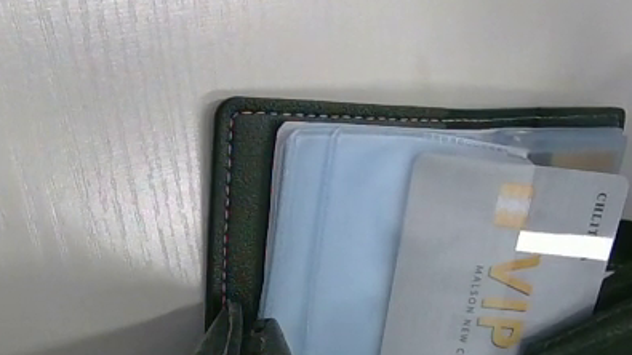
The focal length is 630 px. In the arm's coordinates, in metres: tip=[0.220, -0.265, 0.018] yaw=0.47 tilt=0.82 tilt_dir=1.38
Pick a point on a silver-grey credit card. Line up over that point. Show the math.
Silver-grey credit card: pixel (493, 312)
Where the gripper would land: (240, 324)
Offset right in the image ≈ 0.057 m
Offset up in the image ≈ 0.000 m
Image right, in the arm's axes = (cos(yaw), sin(yaw)) = (cos(0.47), sin(0.47)) = (0.892, 0.453)
Image up, in the arm's axes = (-sin(yaw), cos(yaw)) = (-0.453, 0.892)
Move = offset right * image right + offset up * image up = 0.057 * (0.892, 0.453) + 0.000 * (-0.453, 0.892) = (0.051, 0.026) m
Target = tip + move = (0.220, -0.265) + (0.051, 0.026) = (0.271, -0.239) m
Length of the move = sqrt(0.051^2 + 0.026^2) = 0.057 m
Already lined up (within 0.02 m)? 0.057 >= 0.02, so no
